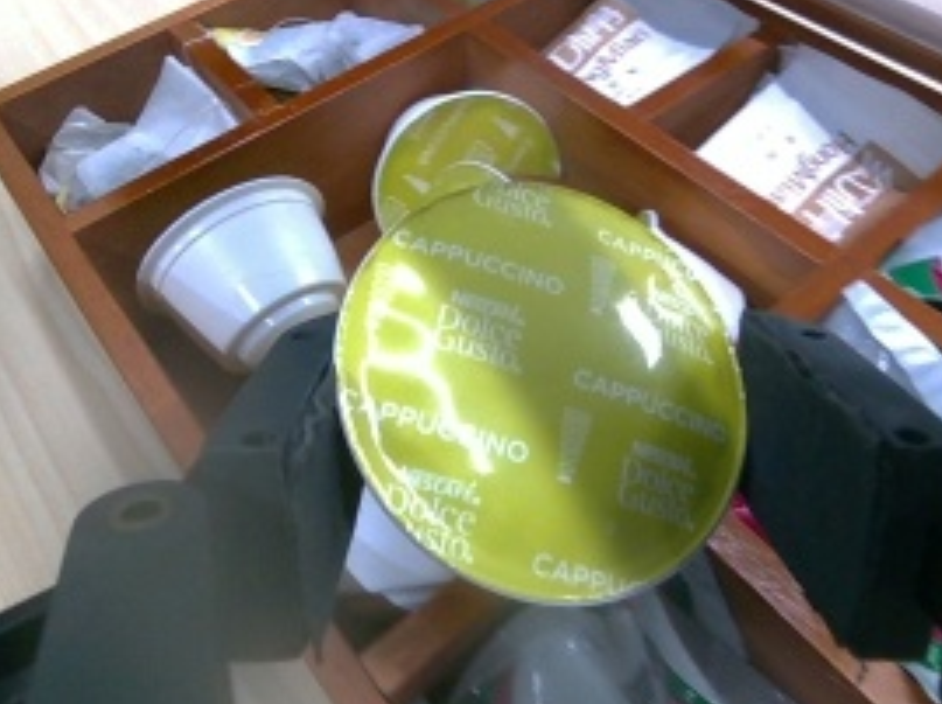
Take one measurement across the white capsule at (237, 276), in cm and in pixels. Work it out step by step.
Actual span: about 4.2 cm
Edge pixels: (175, 320), (319, 220)
Span in pixels = sqrt((319 - 175)^2 + (320 - 220)^2) = 175 px
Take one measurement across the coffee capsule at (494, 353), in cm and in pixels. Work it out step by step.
Actual span: about 4.8 cm
Edge pixels: (363, 266), (724, 507)
Span in pixels = sqrt((724 - 363)^2 + (507 - 266)^2) = 434 px
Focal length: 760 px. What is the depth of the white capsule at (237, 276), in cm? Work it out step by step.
Distance = focal length * actual span / span in pixels = 760 * 4.2 / 175 = 18.2 cm
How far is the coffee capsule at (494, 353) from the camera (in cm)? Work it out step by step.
Distance = focal length * actual span / span in pixels = 760 * 4.8 / 434 = 8.4 cm
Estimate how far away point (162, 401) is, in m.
0.147
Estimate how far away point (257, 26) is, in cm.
23.8
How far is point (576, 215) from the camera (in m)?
0.088
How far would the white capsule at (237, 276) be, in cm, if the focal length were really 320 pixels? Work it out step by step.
Distance = focal length * actual span / span in pixels = 320 * 4.2 / 175 = 7.7 cm
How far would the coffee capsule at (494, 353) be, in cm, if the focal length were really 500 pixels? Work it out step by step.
Distance = focal length * actual span / span in pixels = 500 * 4.8 / 434 = 5.5 cm
